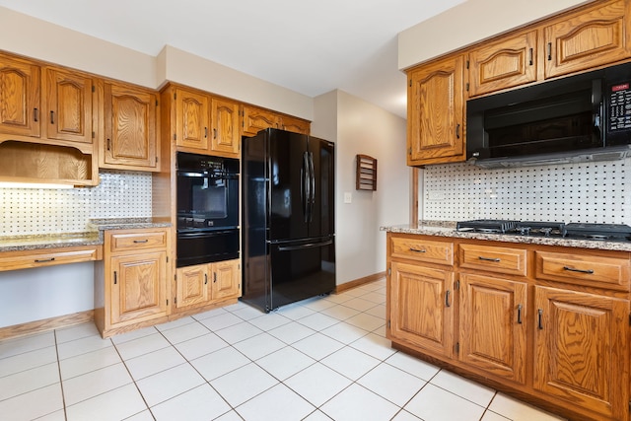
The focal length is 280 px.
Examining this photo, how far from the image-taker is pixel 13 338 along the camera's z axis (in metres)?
2.36

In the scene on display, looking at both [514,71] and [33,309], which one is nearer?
[514,71]

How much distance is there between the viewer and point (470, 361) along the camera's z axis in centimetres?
176

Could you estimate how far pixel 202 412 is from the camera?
4.99ft

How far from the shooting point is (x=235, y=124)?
3.17 meters

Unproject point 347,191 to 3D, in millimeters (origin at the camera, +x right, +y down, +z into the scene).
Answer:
(421, -246, 3717)

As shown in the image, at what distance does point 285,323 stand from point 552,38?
9.51 ft

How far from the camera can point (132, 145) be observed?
279cm

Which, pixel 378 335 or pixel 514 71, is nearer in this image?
pixel 514 71

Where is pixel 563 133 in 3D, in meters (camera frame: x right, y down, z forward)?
(1.45, -0.45, 1.65)

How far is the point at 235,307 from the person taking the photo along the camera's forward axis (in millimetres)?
3121

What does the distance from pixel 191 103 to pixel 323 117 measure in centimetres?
164

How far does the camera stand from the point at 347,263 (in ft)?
12.3

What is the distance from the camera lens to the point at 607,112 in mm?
1498

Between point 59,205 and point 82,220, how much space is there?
0.22 meters

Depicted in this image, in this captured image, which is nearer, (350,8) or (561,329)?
(561,329)

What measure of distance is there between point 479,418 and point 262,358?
1.38 m

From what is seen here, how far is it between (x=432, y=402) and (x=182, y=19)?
10.5 ft

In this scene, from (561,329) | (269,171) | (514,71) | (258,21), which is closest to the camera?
(561,329)

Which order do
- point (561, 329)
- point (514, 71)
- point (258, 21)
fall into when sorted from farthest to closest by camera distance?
point (258, 21) > point (514, 71) > point (561, 329)

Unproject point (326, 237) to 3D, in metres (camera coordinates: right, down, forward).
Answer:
(0.14, 0.32, 3.42)

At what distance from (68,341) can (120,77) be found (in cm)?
235

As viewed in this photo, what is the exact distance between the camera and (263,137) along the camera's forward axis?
9.70ft
